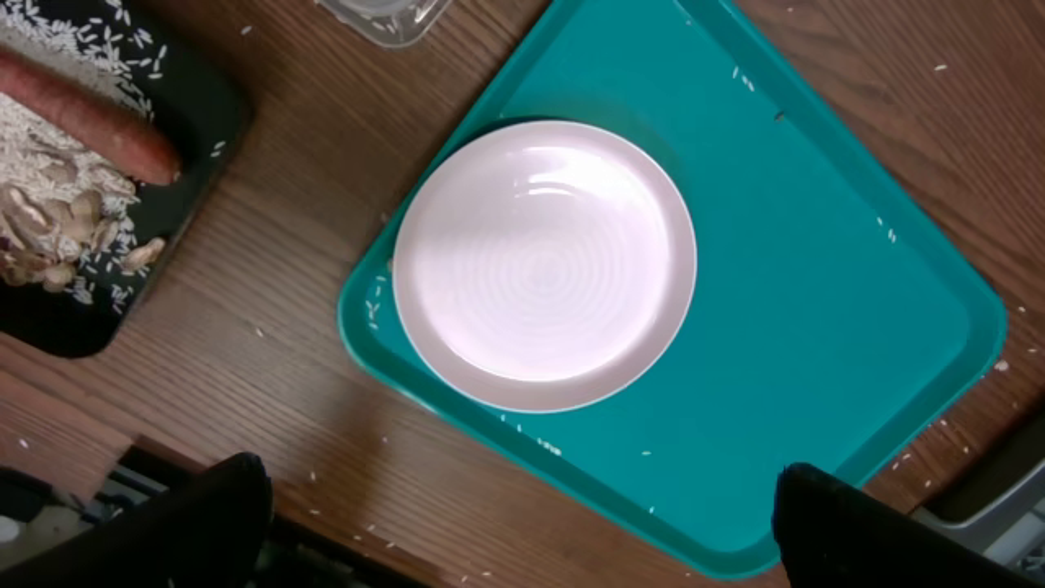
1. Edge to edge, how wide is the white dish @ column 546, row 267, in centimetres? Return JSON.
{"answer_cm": 19}
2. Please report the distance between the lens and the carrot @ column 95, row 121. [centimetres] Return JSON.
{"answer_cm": 26}
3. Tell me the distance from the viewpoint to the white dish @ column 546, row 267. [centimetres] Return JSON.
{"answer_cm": 34}
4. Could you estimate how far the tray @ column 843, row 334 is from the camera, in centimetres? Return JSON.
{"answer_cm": 39}
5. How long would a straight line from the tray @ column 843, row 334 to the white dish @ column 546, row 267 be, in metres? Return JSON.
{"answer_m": 0.23}
